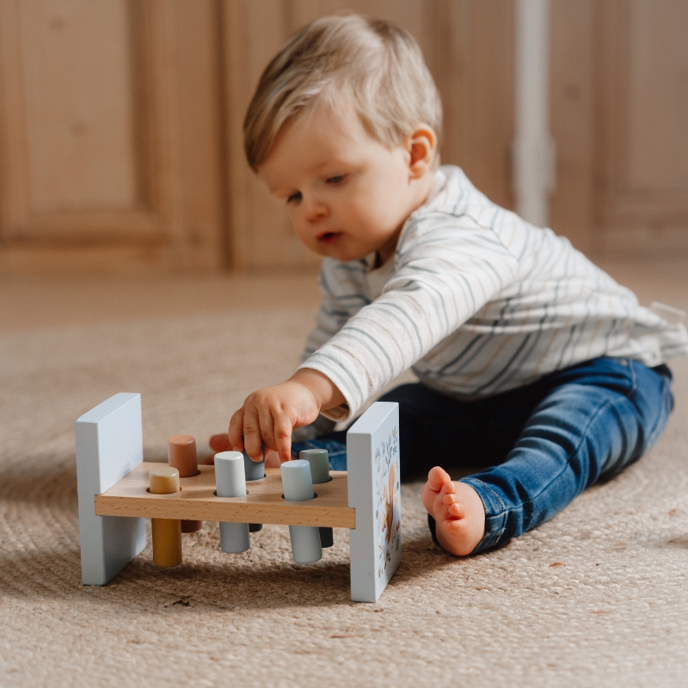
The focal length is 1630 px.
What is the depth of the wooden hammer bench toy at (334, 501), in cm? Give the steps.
Edge pixels: (78, 491), (401, 503)
Actual size ≈ 22.5 cm
Apparent size = √((401 − 78)² + (503 − 491)²) = 323 px
Depth = focal length × actual size ÷ apparent size = 1630 × 22.5 ÷ 323 = 113.5 cm
